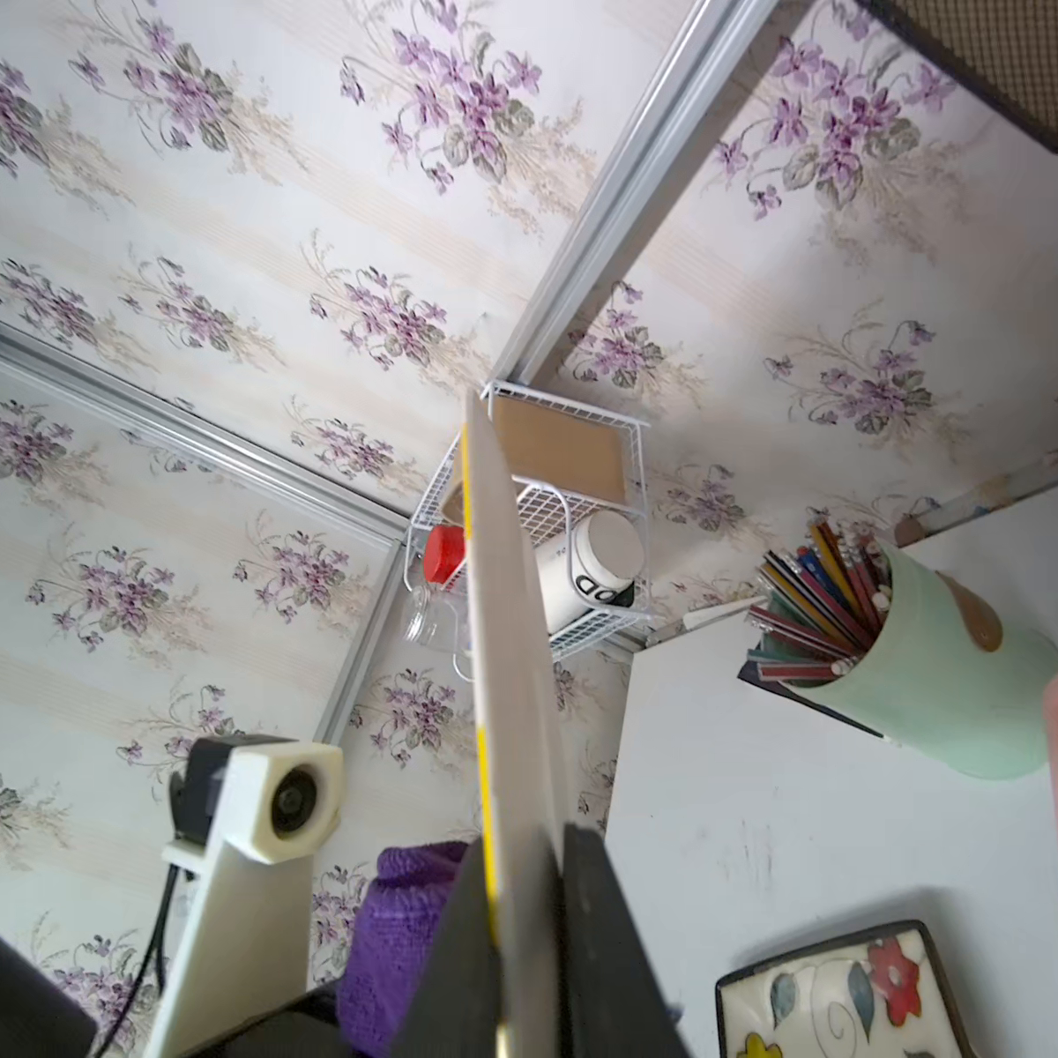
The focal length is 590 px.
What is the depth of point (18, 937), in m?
0.56
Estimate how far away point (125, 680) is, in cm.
67.0
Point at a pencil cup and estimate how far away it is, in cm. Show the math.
Pixel: (955, 670)
Endpoints: (912, 746), (991, 607)
Size in pixels = sqrt((991 - 912)^2 + (746 - 607)^2) = 160 px
Actual size ≈ 9.5 cm
Depth = focal length * actual size / size in pixels = 590 * 9.5 / 160 = 35.0 cm
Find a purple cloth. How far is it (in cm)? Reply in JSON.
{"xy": [403, 905], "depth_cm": 14.2}
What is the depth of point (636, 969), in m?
0.07
